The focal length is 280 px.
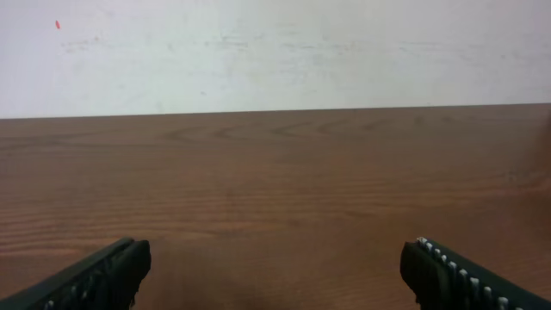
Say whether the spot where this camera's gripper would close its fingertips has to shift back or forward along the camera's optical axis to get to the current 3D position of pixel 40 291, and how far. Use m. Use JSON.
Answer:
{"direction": "back", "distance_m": 0.036}

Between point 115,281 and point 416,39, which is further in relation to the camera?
point 416,39

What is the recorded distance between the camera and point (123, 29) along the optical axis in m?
0.48

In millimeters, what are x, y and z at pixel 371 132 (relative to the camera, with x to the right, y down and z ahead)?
(191, -47, 569)

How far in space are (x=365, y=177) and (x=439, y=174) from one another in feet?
0.43

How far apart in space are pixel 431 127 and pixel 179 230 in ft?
1.83

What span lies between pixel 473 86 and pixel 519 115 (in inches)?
5.70

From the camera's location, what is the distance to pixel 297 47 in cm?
56.5

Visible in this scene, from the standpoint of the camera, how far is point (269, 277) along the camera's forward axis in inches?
10.66

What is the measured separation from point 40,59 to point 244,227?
1.546 feet

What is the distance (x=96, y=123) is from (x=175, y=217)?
12.42 inches

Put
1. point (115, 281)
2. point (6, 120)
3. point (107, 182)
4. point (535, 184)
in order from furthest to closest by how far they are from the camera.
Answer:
point (6, 120)
point (535, 184)
point (107, 182)
point (115, 281)

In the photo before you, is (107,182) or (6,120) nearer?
(107,182)

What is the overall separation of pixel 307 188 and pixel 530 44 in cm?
74.6

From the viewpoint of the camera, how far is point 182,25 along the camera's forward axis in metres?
0.50

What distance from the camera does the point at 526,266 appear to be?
11.99 inches

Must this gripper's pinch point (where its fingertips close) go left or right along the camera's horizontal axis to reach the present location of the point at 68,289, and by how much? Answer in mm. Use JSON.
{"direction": "left", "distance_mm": 46}

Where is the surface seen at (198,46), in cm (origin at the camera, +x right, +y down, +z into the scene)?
(-14.8, -20.4, 52.1)

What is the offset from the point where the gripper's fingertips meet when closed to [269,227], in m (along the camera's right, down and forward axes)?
(-0.009, 0.050, 0.231)

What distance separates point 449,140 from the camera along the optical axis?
0.56 meters

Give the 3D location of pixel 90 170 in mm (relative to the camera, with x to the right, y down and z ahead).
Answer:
(-265, 22, 393)

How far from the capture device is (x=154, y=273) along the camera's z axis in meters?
0.26

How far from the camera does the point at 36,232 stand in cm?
29.6

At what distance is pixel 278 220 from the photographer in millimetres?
338

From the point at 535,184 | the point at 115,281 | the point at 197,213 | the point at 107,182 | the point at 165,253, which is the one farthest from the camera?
the point at 535,184

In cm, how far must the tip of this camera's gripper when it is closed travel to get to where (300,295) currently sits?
18.9

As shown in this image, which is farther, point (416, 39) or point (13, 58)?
point (416, 39)
